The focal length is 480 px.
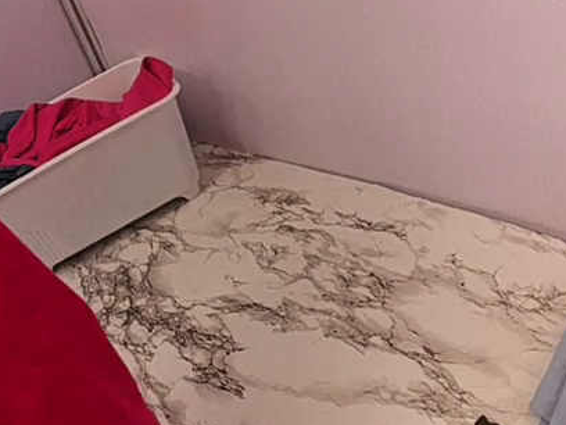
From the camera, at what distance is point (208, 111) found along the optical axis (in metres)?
0.76

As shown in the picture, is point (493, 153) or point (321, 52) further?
point (321, 52)

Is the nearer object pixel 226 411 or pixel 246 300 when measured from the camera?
pixel 226 411

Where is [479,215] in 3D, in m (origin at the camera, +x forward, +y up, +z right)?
(0.531, -0.003, 0.231)

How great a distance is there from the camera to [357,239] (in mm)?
552

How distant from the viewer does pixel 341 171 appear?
2.143ft

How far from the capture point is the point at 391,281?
1.614 ft

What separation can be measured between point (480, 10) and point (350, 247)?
294 mm

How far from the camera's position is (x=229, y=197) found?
0.68m

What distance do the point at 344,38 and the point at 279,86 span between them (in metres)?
0.14

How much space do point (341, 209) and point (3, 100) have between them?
2.055ft

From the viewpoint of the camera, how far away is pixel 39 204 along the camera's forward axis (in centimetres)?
56.9

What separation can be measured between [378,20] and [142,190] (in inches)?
15.08

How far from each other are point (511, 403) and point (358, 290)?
198mm

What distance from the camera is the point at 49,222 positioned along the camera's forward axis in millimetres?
591

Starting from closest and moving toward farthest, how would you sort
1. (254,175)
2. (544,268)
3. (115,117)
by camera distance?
(544,268) → (115,117) → (254,175)

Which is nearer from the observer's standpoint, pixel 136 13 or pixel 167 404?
pixel 167 404

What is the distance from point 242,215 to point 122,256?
0.18 metres

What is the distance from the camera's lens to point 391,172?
59.3 centimetres

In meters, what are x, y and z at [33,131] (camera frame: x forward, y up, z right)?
(0.709, 0.137, -0.409)

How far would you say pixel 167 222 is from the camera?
677 millimetres

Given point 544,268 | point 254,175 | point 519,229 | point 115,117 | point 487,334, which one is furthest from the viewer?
point 254,175

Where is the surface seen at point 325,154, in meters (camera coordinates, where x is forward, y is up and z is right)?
(0.651, 0.078, 0.058)
